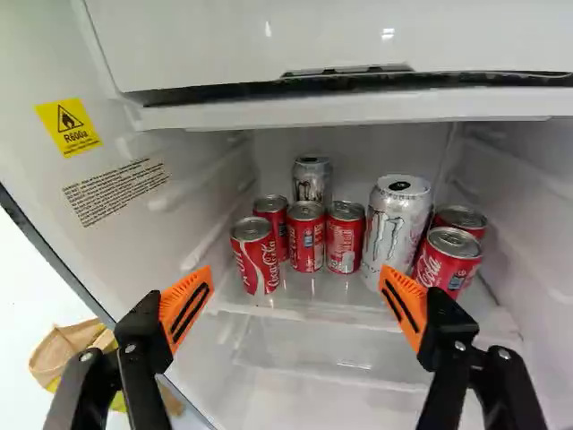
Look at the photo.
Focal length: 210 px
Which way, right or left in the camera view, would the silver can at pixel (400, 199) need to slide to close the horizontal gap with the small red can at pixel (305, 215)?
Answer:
left
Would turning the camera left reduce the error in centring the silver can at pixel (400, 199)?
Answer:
no
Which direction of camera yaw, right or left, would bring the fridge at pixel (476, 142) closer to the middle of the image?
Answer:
right
